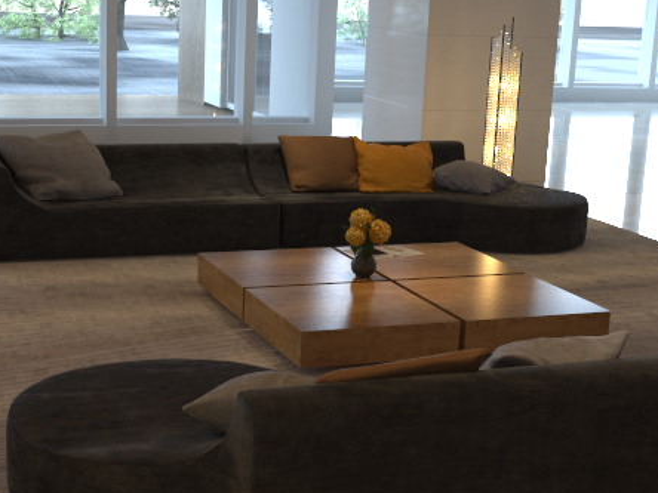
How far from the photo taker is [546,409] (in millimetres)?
4090

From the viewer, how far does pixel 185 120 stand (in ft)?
42.8

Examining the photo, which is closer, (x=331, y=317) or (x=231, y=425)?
(x=231, y=425)

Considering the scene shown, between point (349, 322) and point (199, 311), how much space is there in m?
1.16

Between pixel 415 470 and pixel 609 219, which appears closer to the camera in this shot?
pixel 415 470

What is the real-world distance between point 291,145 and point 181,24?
444 centimetres

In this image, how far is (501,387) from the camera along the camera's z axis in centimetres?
404

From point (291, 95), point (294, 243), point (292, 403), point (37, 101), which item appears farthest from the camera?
point (291, 95)

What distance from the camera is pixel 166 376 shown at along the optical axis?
15.5 feet

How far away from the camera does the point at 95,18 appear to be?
12.6 m

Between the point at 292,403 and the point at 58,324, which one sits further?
the point at 58,324

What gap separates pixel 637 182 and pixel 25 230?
6.18 metres

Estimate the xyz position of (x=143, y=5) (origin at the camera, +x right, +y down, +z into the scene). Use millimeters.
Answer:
(-1791, -2319, 12714)

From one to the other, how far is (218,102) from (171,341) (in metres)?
7.19

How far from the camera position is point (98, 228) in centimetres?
786

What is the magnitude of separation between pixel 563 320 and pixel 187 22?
7.53 m

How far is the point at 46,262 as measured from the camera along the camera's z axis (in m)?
7.75

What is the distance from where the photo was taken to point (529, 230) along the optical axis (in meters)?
8.53

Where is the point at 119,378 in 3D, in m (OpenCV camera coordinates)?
(-0.75, 0.47, 4.69)

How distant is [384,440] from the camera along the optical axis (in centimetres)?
389

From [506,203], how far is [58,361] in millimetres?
3683

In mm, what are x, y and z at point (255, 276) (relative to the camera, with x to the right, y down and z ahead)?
(-378, 154, 6750)

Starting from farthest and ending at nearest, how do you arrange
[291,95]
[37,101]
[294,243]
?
[291,95]
[37,101]
[294,243]
